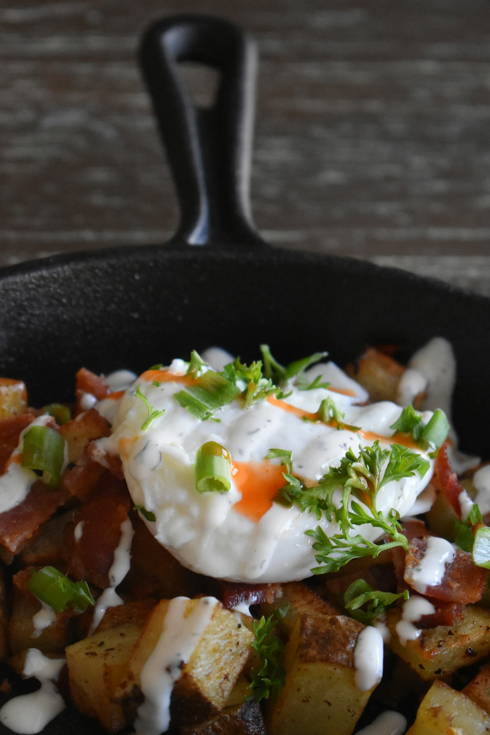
Please identify which of the bacon piece located at (97,533) and the black skillet handle is nearest the camera. the bacon piece
How wide is the crispy potato cube located at (199,669) where the fingers would close on it? Don't use digits. one inch
How far back from the lens is the sliced green onion located at (59,590)? Don't use digits. nine inches
